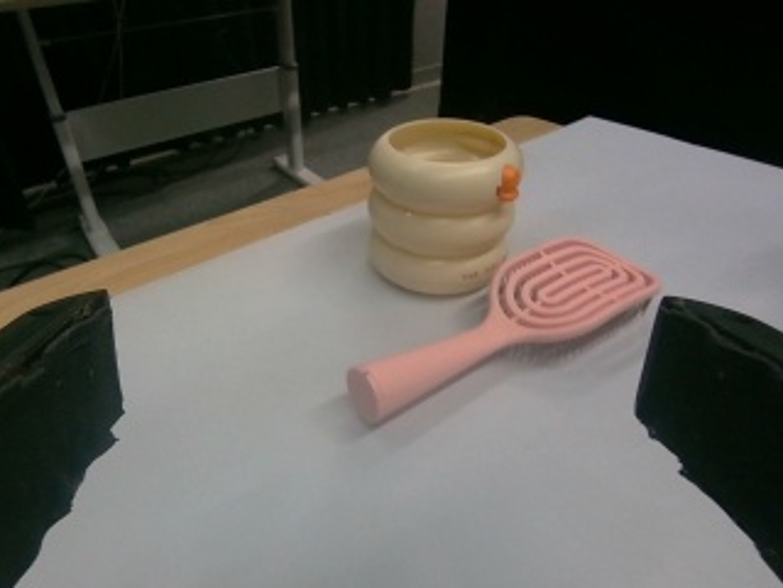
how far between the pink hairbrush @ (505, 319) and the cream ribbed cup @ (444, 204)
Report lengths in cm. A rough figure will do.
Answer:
~8 centimeters.
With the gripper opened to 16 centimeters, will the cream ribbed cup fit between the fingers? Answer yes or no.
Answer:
Yes.
